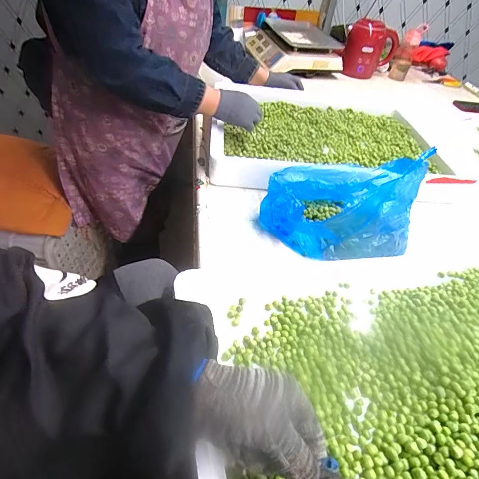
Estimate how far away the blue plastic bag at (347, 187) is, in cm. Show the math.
Edges: (258, 217), (416, 196)
Actual size ≈ 29.1 cm
Size in pixels = √((416 − 258)² + (217 − 196)²) = 159 px
Focal length ≈ 330 px
Distance = focal length × actual size / size in pixels = 330 × 29.1 / 159 = 60.4 cm
